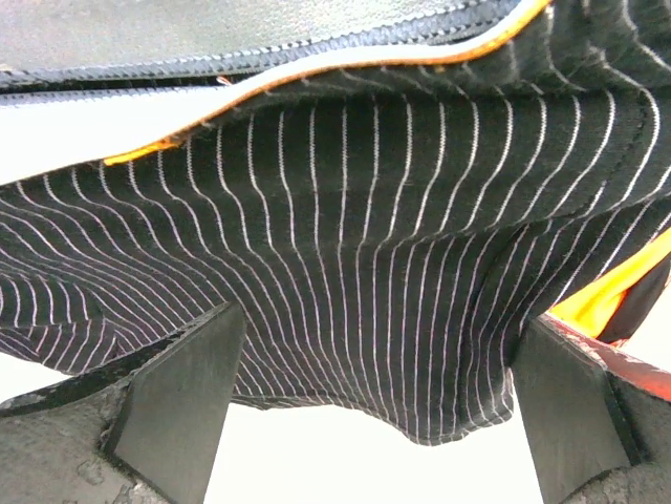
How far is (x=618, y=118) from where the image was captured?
0.087 m

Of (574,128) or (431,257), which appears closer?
(574,128)

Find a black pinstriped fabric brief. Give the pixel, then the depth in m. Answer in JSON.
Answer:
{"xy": [377, 210], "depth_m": 0.111}

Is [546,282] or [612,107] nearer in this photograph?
[612,107]

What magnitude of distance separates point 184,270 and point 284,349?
46 millimetres

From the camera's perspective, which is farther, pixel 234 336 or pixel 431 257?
pixel 234 336

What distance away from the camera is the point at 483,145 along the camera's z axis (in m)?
0.094

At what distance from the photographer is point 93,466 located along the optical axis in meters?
0.074

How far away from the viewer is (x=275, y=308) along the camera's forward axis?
15.3 cm

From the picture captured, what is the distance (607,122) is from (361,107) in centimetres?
5.1

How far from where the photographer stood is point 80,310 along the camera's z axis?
0.179 metres

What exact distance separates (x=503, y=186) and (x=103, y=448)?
0.092 metres

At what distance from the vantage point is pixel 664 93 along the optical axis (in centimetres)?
8.5

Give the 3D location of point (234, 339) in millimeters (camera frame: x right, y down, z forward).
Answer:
(-31, 27, 142)

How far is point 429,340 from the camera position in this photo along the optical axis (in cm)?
14.1

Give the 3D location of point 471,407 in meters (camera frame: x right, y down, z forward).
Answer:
(0.046, 0.053, 0.150)

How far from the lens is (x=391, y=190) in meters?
0.106

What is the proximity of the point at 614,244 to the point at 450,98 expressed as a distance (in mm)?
55
